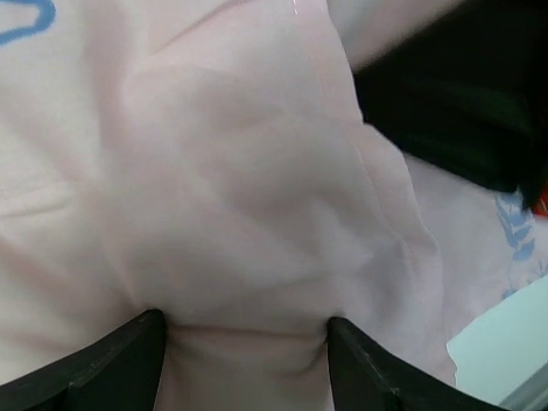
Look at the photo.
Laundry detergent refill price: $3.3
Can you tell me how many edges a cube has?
A cube has 12 edges.
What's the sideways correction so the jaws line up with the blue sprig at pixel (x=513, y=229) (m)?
Right 0.144 m
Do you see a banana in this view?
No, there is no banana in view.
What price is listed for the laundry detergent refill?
The laundry detergent refill is listed at $3.3.
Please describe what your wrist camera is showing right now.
Two black gripper fingers are at a wrinkled, pale pinkish-white piece of fabric, with a dark object and some blue leafy printing off to the right.
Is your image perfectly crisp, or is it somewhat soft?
The image is somewhat soft and grainy rather than perfectly crisp.
